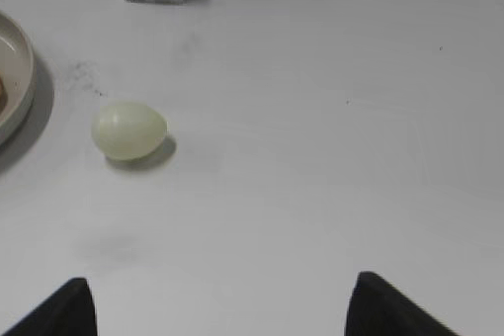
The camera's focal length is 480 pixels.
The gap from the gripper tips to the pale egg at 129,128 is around 0.283 metres.
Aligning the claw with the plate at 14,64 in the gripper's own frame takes 0.191 metres to the left and 0.011 metres up.
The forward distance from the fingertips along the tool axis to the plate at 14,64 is 0.385 metres.
